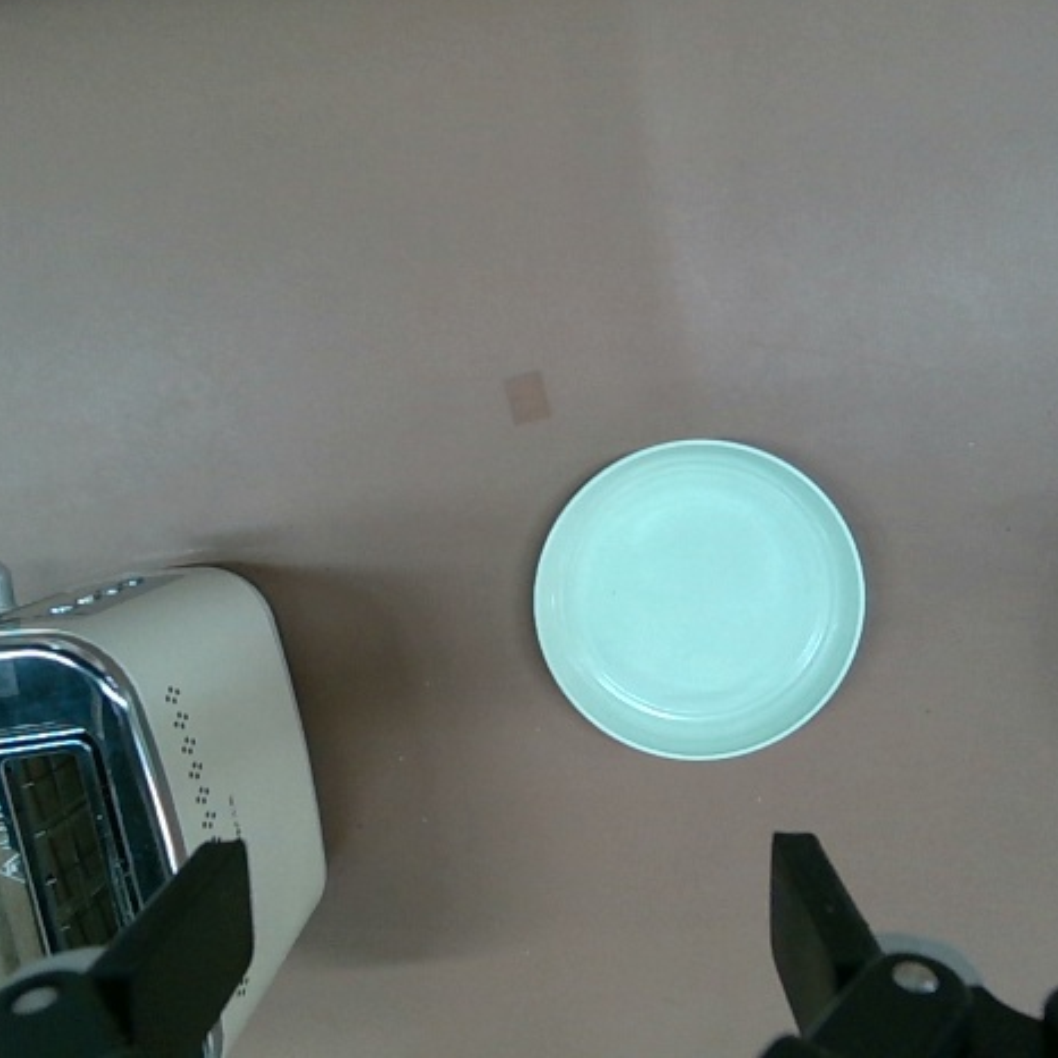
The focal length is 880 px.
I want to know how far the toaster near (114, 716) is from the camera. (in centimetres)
39.3 centimetres.
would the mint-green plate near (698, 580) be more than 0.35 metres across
No.
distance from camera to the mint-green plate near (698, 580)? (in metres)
0.547 metres.
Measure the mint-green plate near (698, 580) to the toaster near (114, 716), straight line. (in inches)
12.9 inches.
